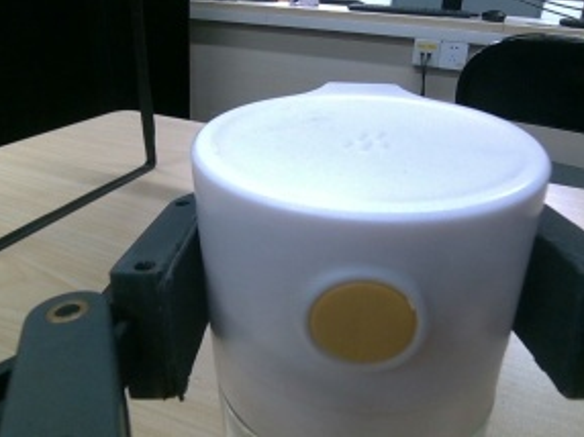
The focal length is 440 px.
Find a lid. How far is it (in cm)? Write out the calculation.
Pixel: (368, 158)
Opposite edges: (194, 144), (545, 156)
Span in pixels = sqrt((545 - 194)**2 + (156 - 144)**2) = 351 px
Real span ~ 5.8 cm
Depth = focal length * real span / span in pixels = 440 * 5.8 / 351 = 7.3 cm
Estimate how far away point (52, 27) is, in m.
1.36
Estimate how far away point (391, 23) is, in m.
1.42
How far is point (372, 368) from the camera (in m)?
0.07
